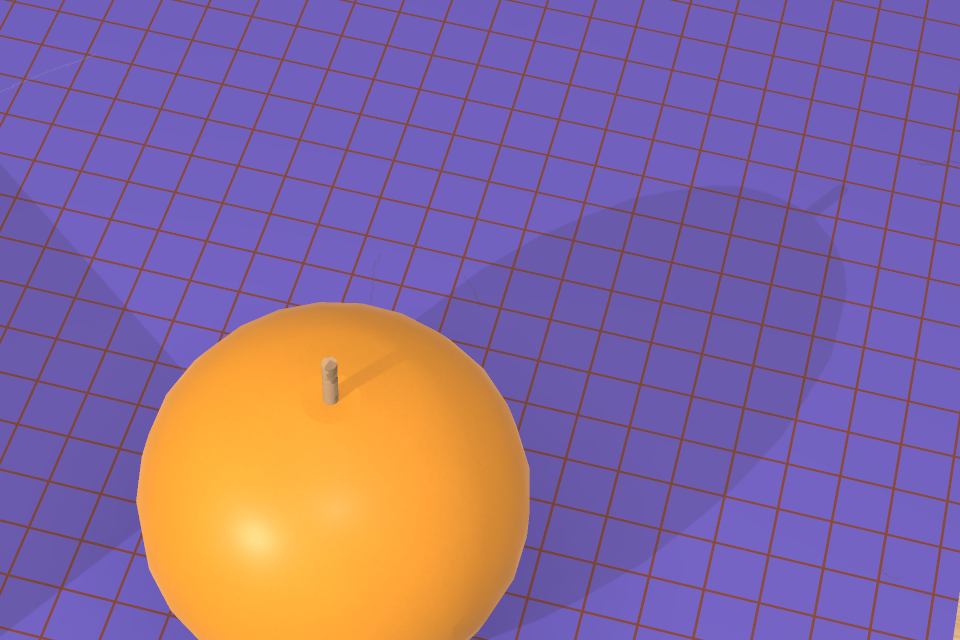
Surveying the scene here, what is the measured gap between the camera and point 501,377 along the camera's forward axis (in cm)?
42.0

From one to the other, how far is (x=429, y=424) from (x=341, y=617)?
0.034 metres

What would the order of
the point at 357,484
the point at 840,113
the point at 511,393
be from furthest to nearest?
the point at 840,113 → the point at 511,393 → the point at 357,484

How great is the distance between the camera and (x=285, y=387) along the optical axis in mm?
344

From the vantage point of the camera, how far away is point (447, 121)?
457mm

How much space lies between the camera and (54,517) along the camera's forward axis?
0.398 metres

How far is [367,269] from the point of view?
0.434 metres

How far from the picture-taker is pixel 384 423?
13.41 inches

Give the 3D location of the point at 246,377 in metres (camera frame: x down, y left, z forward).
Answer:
(0.009, 0.038, 0.347)

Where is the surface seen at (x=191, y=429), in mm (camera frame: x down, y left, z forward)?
(18, 47, 346)

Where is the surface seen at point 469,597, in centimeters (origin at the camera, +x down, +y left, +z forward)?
(4.5, 0.2, 34.9)

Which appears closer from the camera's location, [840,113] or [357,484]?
[357,484]

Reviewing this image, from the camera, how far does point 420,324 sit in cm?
36.4

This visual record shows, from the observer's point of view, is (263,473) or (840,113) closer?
(263,473)

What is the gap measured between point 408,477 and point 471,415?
0.058ft

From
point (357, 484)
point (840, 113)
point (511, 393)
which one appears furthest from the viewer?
point (840, 113)

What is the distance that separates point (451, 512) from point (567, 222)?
4.56 inches

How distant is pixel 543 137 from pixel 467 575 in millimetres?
137

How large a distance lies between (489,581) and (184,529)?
0.051 m

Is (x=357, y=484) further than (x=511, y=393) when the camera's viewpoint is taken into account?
No

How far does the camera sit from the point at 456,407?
348 mm

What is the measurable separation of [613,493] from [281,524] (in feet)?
0.296

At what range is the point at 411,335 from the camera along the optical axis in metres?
0.356
